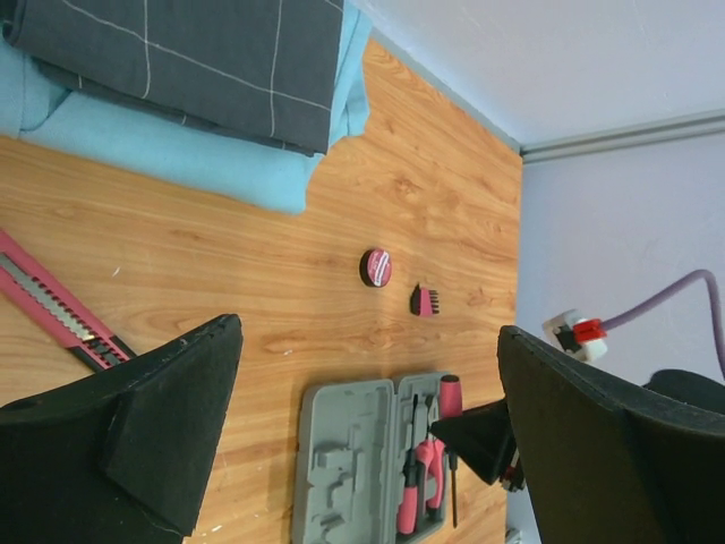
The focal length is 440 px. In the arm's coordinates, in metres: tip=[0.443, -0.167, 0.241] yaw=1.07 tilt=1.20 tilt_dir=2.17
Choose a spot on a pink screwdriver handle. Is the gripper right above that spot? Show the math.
Pink screwdriver handle: pixel (409, 507)
Going straight down, the gripper lands at: (114, 321)
Gap right in the image ≈ 0.333 m
Gap up in the image ≈ -0.210 m
Image right, in the arm's axes = (cos(yaw), sin(yaw)) = (cos(1.07), sin(1.07)) = (0.480, 0.877)
Image up, in the arm's axes = (-sin(yaw), cos(yaw)) = (-0.877, 0.480)
Move = gap right × image right + gap up × image up = 0.333 × (0.480, 0.877) + (-0.210) × (-0.877, 0.480) = (0.344, 0.191) m
Target = tip + move = (0.443, -0.167) + (0.344, 0.191) = (0.787, 0.024) m
Length of the move = √(0.344² + 0.191²) = 0.393 m
Lined up (within 0.02 m)? 0.393 ≥ 0.02, so no
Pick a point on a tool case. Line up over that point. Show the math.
Tool case: pixel (358, 435)
Going straight down, the gripper lands at: (114, 321)
Gap right in the image ≈ 0.250 m
Gap up in the image ≈ -0.116 m
Image right, in the arm's axes = (cos(yaw), sin(yaw)) = (cos(1.07), sin(1.07)) = (0.480, 0.877)
Image up, in the arm's axes = (-sin(yaw), cos(yaw)) = (-0.877, 0.480)
Move = gap right × image right + gap up × image up = 0.250 × (0.480, 0.877) + (-0.116) × (-0.877, 0.480) = (0.222, 0.164) m
Target = tip + move = (0.443, -0.167) + (0.222, 0.164) = (0.665, -0.003) m
Length of the move = √(0.222² + 0.164²) = 0.276 m
Lined up before moving (within 0.02 m)? 0.276 ≥ 0.02, so no
